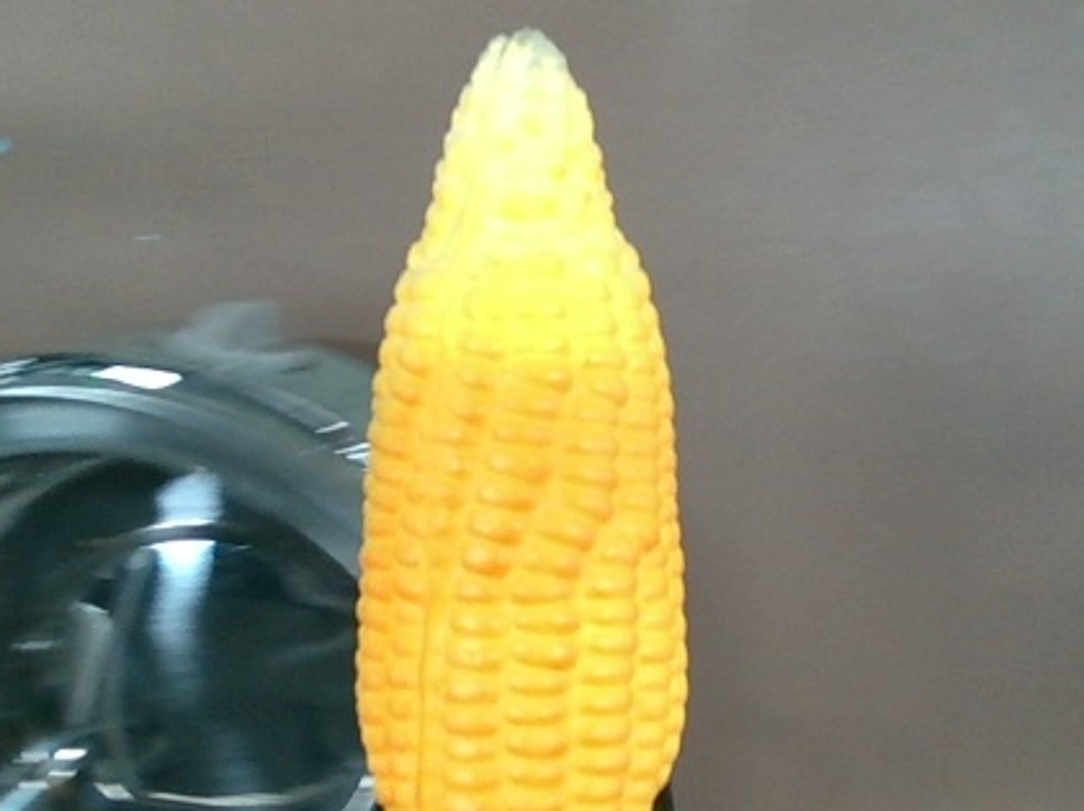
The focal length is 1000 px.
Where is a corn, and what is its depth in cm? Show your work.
Pixel: (523, 559)
Endpoints: (364, 550), (683, 550)
Span in the image = 683 - 364 = 319 px
True span ≈ 4.4 cm
Depth = focal length · true span / span in the image = 1000 · 4.4 / 319 = 13.8 cm
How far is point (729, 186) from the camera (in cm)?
35.2
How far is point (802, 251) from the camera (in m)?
0.355
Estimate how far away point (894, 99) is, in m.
0.347
